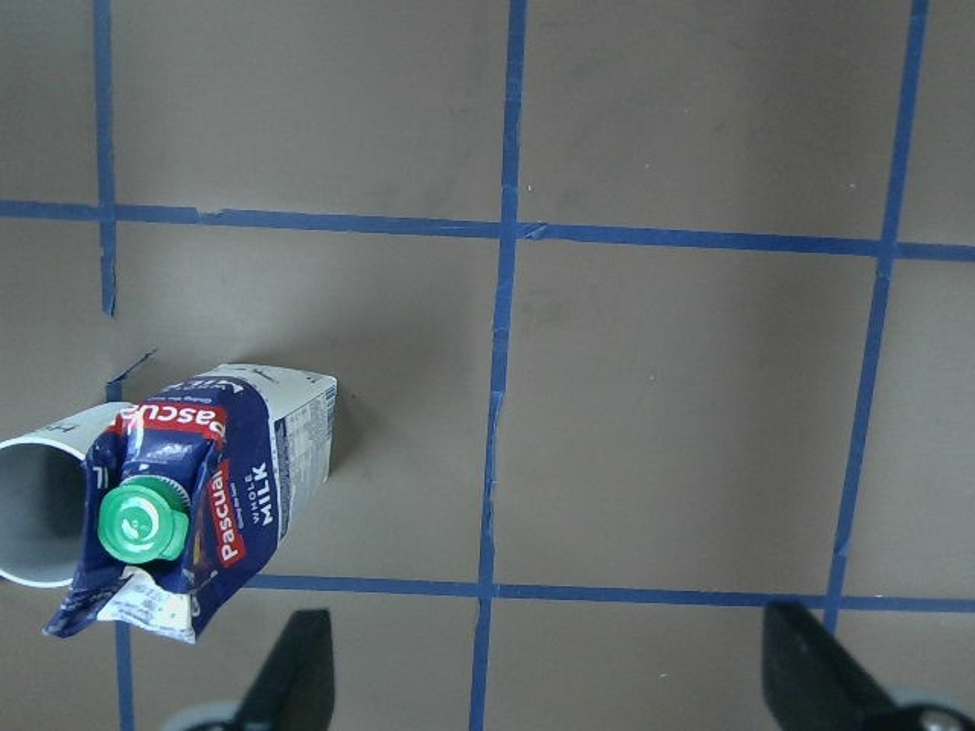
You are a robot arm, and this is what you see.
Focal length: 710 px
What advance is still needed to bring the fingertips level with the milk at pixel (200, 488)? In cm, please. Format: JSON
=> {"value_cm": 11.3}
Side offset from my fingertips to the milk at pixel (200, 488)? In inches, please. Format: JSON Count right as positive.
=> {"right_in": -4.9}
